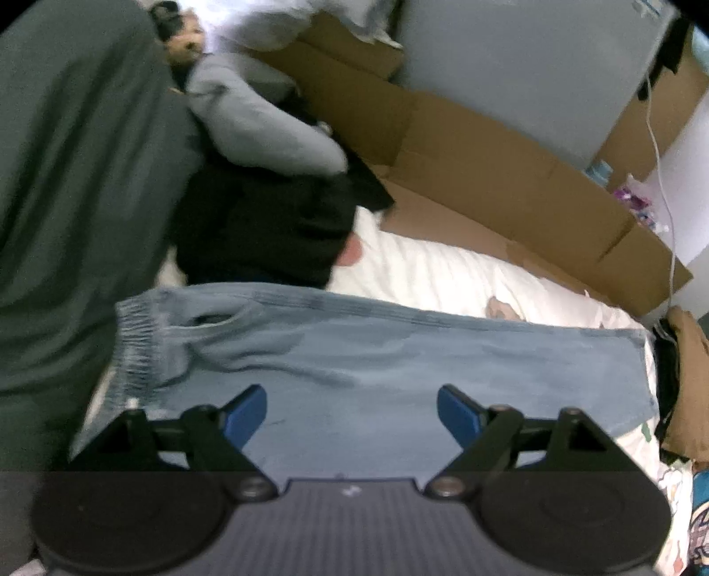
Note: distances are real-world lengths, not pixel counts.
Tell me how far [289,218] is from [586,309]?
0.575 m

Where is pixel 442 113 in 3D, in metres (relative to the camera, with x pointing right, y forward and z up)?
(0.170, 0.531, 0.386)

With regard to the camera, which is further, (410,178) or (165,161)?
(410,178)

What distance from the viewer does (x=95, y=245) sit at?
10.88 inches

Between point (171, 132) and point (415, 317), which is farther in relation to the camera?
point (415, 317)

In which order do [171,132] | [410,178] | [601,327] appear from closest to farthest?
1. [171,132]
2. [601,327]
3. [410,178]

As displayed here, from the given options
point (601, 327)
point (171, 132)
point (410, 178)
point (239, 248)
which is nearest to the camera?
point (171, 132)

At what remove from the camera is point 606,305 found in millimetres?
570

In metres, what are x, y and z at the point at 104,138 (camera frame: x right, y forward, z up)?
(-0.253, 0.226, 0.180)

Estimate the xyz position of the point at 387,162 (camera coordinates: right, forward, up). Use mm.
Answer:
(73, 670, 334)

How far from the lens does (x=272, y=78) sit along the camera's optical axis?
17.42 inches

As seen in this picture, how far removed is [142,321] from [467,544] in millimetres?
391

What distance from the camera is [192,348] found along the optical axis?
1.197ft

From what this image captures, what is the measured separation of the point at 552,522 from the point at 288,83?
65.4cm

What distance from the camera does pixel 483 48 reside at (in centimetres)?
41.2

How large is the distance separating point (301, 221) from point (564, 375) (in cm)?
46.7

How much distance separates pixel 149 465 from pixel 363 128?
2.251 feet

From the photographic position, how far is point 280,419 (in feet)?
1.145

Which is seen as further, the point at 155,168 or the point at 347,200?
the point at 347,200

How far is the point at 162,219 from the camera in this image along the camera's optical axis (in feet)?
1.147

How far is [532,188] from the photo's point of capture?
1.812 feet

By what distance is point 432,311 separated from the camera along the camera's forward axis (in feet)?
1.495

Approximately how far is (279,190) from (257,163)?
0.051 metres
